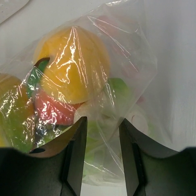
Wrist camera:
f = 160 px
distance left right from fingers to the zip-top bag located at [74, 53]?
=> Estimate: 1.0 in to the left.
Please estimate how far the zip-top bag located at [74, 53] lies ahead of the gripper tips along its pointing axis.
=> 1.9 in ahead.
